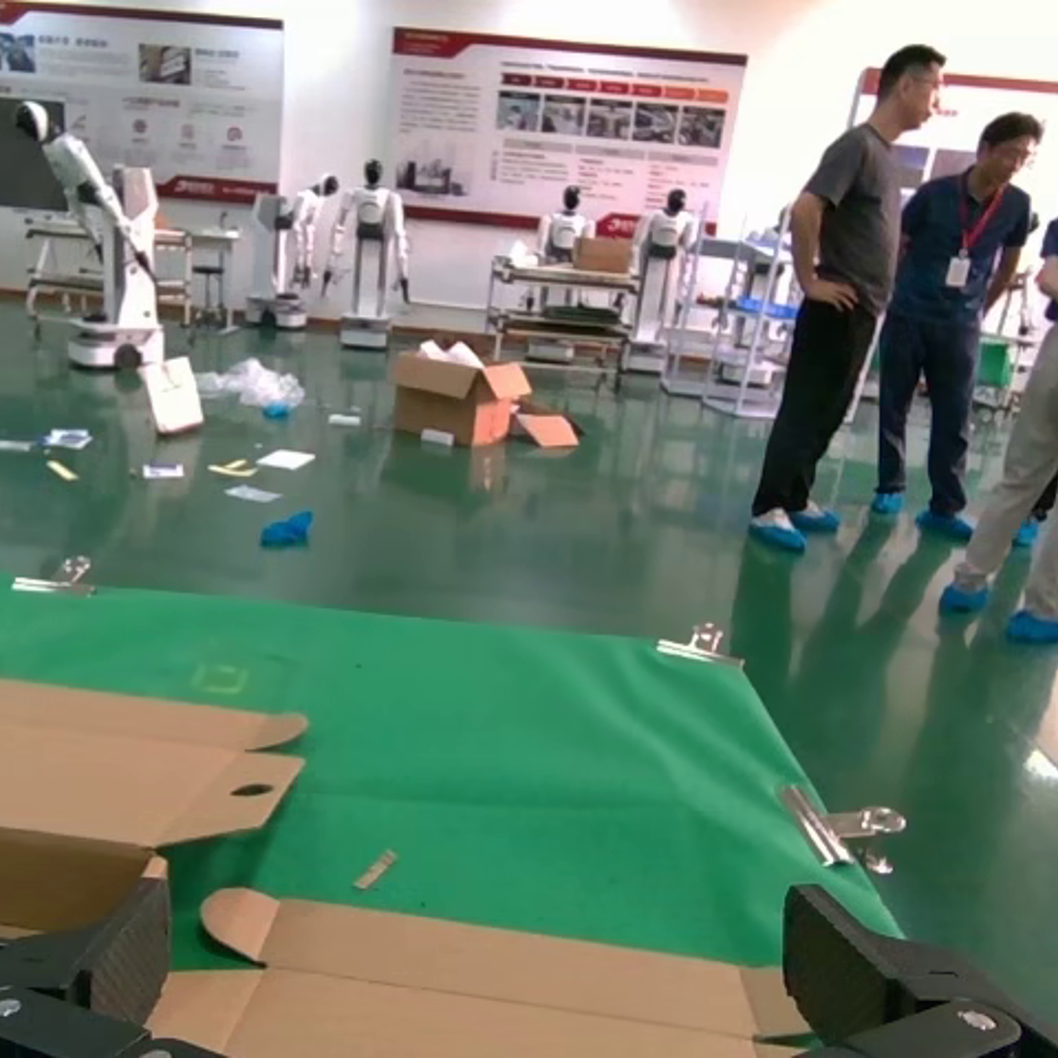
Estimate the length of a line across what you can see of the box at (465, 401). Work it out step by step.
Real size ~ 60.3 cm
Opposite edges: (396, 394), (512, 407)
Size in pixels = sqrt((512 - 396)**2 + (407 - 394)**2) = 117 px
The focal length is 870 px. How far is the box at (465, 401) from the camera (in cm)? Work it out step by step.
Distance = focal length * real size / size in pixels = 870 * 60.3 / 117 = 448.4 cm
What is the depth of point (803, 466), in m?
3.18
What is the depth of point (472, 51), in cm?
578.4
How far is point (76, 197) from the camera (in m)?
4.85
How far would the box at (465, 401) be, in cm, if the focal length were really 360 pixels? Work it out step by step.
Distance = focal length * real size / size in pixels = 360 * 60.3 / 117 = 185.5 cm
